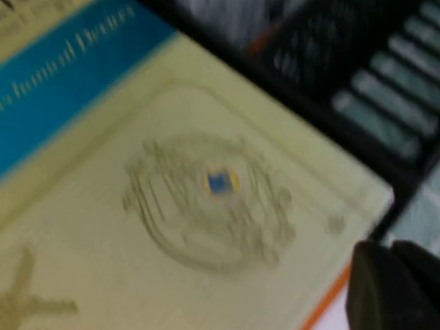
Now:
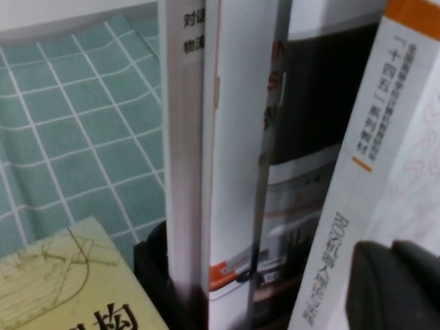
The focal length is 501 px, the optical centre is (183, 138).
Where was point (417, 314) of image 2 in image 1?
on the gripper
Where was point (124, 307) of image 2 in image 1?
out of view
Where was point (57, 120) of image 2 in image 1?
out of view
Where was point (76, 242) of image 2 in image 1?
out of view
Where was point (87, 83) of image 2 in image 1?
out of view
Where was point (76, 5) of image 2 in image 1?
out of view
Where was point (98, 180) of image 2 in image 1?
out of view
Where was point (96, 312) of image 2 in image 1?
out of view
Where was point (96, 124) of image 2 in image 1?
out of view
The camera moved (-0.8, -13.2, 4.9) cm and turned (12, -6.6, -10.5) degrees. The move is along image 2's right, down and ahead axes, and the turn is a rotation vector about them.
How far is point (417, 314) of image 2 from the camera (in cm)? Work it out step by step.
Same point in image 1: it moves with the camera, so can't triangulate
Estimated depth ≈ 8.0 cm
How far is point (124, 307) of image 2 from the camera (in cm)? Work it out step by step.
Same point in image 1: out of view, so can't triangulate
Estimated depth ≈ 22.8 cm
